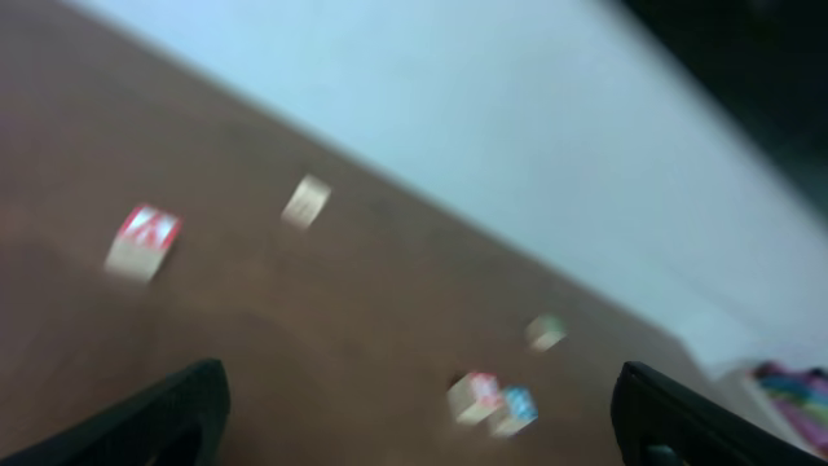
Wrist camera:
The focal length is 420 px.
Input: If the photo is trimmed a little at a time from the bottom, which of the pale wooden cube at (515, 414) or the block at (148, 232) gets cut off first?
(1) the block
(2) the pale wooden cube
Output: (2)
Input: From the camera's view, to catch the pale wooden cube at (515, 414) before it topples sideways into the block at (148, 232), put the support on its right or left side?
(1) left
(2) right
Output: (1)
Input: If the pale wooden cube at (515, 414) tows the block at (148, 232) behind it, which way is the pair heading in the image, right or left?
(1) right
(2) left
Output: (1)
